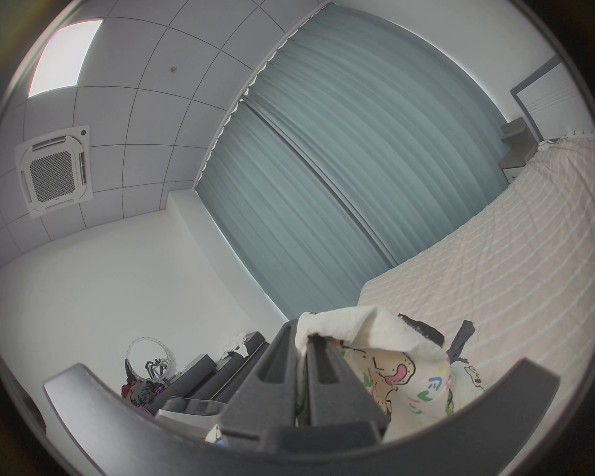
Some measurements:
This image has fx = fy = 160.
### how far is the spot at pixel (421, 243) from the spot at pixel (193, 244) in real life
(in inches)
102.6 in.

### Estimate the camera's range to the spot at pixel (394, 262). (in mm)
1301 mm.

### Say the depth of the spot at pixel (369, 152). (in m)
1.180 m.

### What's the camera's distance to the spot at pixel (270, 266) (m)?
2.020 m.

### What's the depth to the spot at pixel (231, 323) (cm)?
190.9 cm.

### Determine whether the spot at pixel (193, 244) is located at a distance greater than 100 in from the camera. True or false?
False.

